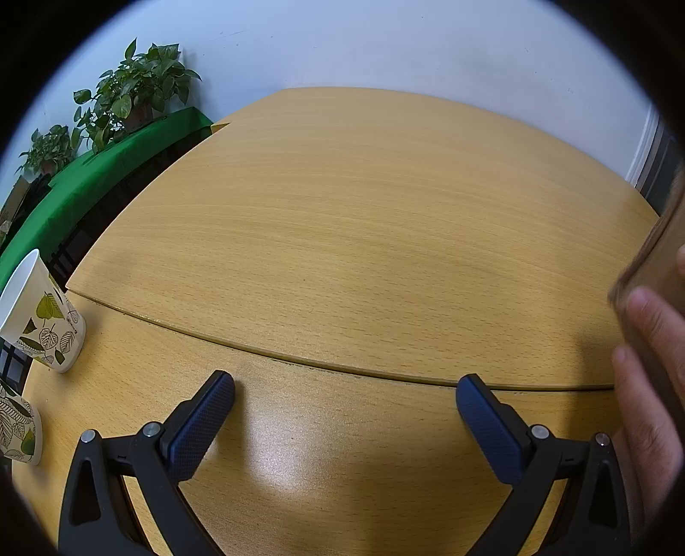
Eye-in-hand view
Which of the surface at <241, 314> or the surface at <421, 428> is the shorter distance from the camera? The nearer to the camera, of the surface at <241, 314> and the surface at <421, 428>, is the surface at <421, 428>.
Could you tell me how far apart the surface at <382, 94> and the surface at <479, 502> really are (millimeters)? The distance separating the surface at <382, 94> and the surface at <479, 502> is roughly 751 mm.
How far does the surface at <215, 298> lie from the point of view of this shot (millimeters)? In this image, the depth of the surface at <215, 298> is roughly 154 mm.
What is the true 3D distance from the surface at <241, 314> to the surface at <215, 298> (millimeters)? Going straight from the surface at <241, 314> to the surface at <215, 298> covers 24 mm.
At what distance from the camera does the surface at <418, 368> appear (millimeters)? From where the picture was taken, the surface at <418, 368> is about 127 mm away.
